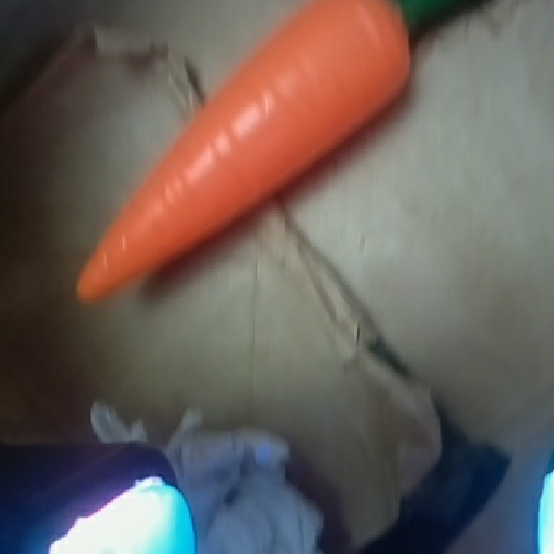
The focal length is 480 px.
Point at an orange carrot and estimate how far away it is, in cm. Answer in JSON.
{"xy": [336, 62], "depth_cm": 10.2}
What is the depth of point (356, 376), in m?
0.121
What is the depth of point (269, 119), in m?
0.103
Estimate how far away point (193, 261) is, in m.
0.127
